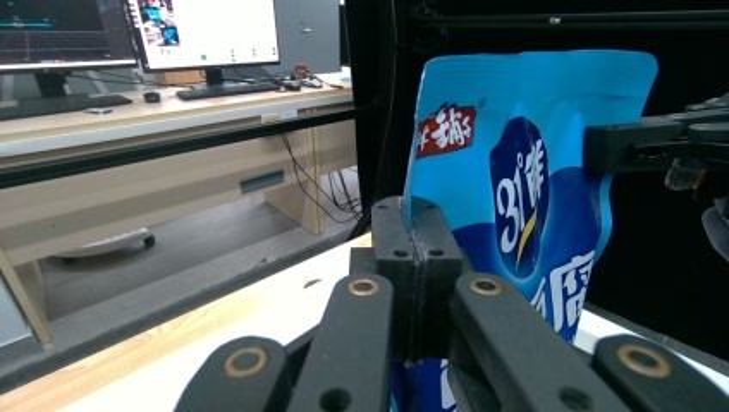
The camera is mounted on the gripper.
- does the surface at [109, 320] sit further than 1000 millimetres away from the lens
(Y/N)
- Y.
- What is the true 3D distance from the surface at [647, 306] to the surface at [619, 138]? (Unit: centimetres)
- roughly 131.2 centimetres
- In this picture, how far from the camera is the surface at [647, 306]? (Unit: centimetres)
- Its depth is about 118.1 centimetres.
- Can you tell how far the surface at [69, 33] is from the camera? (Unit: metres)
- The depth is 1.361 metres.
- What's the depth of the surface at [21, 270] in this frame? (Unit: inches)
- The surface at [21, 270] sits about 50.7 inches away.
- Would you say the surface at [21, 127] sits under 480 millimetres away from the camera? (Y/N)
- N.
